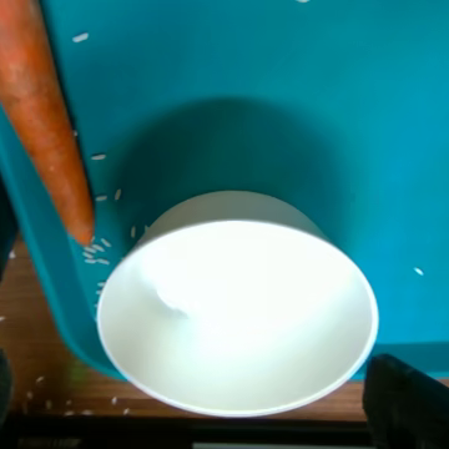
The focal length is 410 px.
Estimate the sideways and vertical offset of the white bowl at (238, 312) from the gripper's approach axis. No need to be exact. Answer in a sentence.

The in-plane displacement from the gripper axis to the white bowl at (238, 312) amounts to 1in to the right and 3in down.

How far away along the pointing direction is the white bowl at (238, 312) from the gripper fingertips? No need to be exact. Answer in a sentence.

The gripper's remaining advance to be level with the white bowl at (238, 312) is 4in.

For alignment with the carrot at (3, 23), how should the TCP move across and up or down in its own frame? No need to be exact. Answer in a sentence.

In the gripper's frame, pointing the fingers straight at the carrot at (3, 23) calls for a shift of 2in to the left and 3in up.

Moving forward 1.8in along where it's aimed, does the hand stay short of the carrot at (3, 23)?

Yep

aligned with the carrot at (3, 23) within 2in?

Nope

